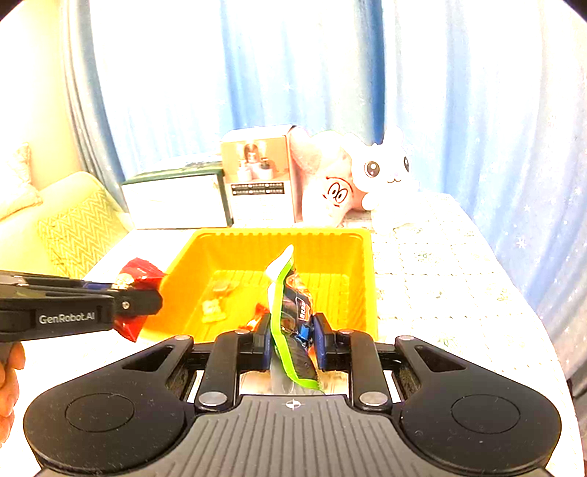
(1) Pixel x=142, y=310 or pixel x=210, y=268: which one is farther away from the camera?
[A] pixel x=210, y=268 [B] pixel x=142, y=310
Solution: [A]
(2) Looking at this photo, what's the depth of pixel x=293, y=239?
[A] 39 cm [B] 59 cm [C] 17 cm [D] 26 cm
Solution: [A]
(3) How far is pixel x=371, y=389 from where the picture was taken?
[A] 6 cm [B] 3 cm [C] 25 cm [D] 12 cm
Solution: [A]
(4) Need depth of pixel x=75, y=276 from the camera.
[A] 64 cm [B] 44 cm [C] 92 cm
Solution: [C]
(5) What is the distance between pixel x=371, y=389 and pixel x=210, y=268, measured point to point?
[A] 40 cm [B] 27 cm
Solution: [A]
